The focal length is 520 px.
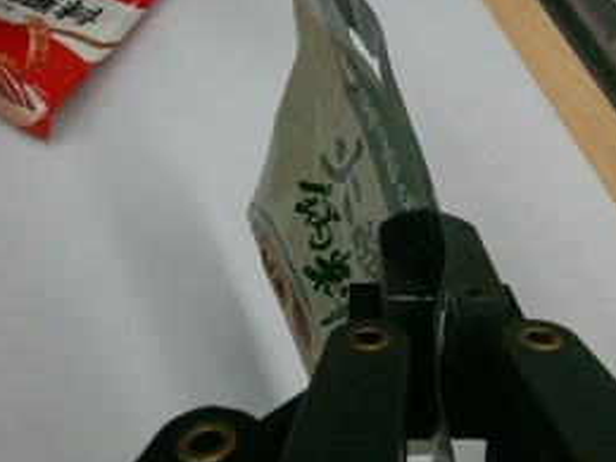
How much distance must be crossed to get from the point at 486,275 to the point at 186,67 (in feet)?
1.12

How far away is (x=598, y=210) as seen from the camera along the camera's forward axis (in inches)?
15.13

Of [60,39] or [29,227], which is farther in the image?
[60,39]

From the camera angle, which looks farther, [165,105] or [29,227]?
[165,105]

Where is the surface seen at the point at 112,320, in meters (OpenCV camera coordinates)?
(-0.108, 0.050, 0.307)

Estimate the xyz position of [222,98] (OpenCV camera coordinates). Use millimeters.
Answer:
(-59, -93, 373)

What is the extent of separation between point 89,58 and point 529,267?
33.1cm

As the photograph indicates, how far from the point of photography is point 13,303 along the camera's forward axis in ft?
1.00

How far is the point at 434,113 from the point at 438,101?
1.3cm

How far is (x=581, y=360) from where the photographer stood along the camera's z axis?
2.43 inches

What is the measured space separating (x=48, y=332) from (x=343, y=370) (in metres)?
0.28

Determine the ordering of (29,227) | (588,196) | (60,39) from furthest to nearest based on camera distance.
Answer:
(588,196) > (60,39) > (29,227)

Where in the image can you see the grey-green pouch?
(343, 160)

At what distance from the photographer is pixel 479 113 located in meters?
0.40

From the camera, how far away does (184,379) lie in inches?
11.84

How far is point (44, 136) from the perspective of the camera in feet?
1.10

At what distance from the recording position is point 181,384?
0.983 feet

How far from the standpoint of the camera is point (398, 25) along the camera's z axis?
0.42m
